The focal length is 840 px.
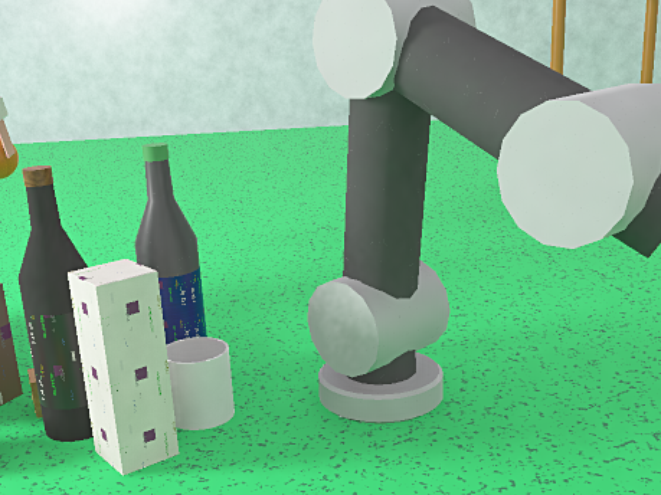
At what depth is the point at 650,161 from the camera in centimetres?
61.3

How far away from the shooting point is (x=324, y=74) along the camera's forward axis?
2.792ft

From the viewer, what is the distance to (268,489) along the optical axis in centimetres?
79.2

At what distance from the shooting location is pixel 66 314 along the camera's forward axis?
2.843ft

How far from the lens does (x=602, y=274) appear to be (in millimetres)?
1398

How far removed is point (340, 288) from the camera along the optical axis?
903mm

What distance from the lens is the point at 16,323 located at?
4.255 feet

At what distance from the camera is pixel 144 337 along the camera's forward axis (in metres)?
0.814
